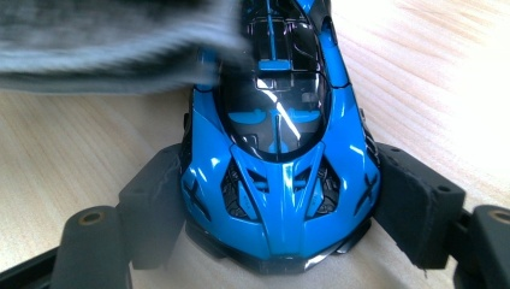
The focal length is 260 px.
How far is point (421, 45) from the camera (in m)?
0.148
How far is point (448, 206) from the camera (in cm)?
6.2
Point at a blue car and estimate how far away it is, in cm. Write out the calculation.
Position in the image: (280, 180)
Opposite edges: (184, 136), (371, 136)
Size in pixels = 371 − 184 = 187 px
Real size ≈ 5.8 cm
Depth = focal length × real size ÷ size in pixels = 260 × 5.8 ÷ 187 = 8.1 cm
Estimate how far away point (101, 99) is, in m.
0.131
